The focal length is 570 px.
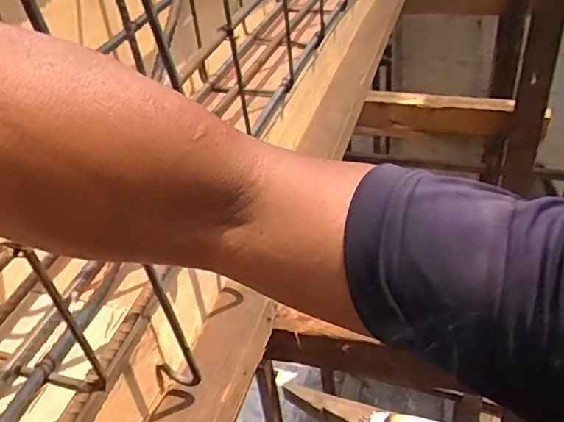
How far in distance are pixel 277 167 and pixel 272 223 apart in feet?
0.090

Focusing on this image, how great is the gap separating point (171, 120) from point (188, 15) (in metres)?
0.665

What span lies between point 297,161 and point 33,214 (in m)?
0.120

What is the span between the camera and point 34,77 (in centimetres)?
19.8

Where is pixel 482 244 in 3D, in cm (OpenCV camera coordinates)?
(8.3, 1.4, 23.6)

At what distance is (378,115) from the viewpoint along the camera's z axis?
47.72 inches

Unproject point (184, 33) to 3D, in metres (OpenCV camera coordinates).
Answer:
(-0.147, -0.268, 0.864)

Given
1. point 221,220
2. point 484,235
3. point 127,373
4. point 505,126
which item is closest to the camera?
point 484,235

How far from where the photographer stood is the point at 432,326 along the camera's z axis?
0.244m

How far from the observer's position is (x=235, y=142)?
0.257m

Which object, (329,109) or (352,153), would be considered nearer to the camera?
(329,109)

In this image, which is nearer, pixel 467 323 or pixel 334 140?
pixel 467 323

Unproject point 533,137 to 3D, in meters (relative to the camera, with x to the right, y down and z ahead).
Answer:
(0.477, -0.140, 1.087)

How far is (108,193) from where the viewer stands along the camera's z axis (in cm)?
22.4

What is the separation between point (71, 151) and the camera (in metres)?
0.206

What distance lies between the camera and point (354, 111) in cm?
107.1

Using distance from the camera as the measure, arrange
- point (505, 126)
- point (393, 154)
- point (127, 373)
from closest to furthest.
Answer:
point (127, 373) → point (505, 126) → point (393, 154)

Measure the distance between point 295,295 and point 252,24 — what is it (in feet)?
3.545

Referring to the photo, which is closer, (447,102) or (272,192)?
(272,192)

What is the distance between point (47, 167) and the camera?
0.203 metres

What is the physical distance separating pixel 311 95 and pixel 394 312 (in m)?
0.804

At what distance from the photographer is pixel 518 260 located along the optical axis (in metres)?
0.234

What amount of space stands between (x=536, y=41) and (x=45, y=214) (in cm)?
95.1
